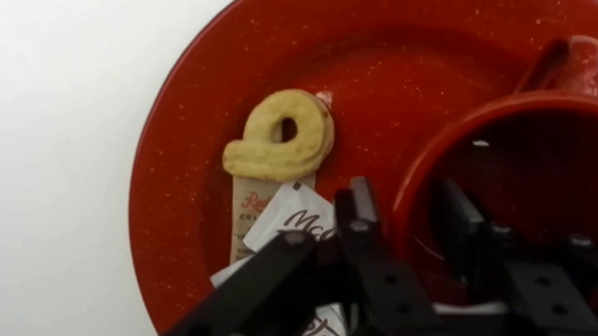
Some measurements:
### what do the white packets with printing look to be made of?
Paper, by the look of it

### Can you tell how far the point at <209, 126> is from the camera (cm)? No need to be exact. Write numbers in words.
Twenty-one centimetres

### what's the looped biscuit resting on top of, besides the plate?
It's resting on a brown packet.

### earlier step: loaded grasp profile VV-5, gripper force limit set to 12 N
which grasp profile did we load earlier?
The grasp profile loaded was VV-5.

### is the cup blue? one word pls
No

